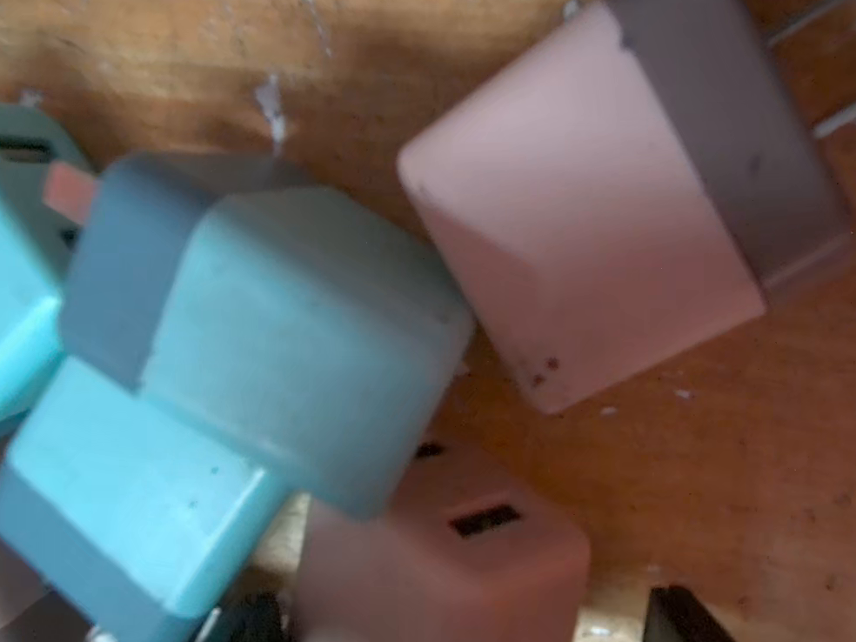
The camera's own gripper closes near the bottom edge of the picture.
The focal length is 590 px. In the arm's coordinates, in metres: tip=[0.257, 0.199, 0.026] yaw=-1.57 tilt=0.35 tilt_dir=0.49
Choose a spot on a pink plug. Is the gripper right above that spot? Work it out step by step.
Pink plug: at (440, 639)
Where the gripper would land: (466, 623)
Offset right in the image ≈ 0.001 m
Offset up in the image ≈ 0.014 m (measured parallel to the ground, though from here the point appears below the landing spot)
Image right, in the arm's axes = (cos(yaw), sin(yaw)) = (cos(-1.57), sin(-1.57)) = (0.001, -1.000)
Image up, in the arm's axes = (-sin(yaw), cos(yaw)) = (1.000, 0.001)
Move = offset right · image right + offset up · image up = 0.001 · (0.001, -1.000) + 0.014 · (1.000, 0.001) = (0.014, -0.001) m
Target = tip + move = (0.257, 0.199) + (0.014, -0.001) = (0.271, 0.198) m
Length of the move = √(0.014² + (-0.001)²) = 0.014 m
Lined up (within 0.02 m)? 0.014 < 0.02, so yes
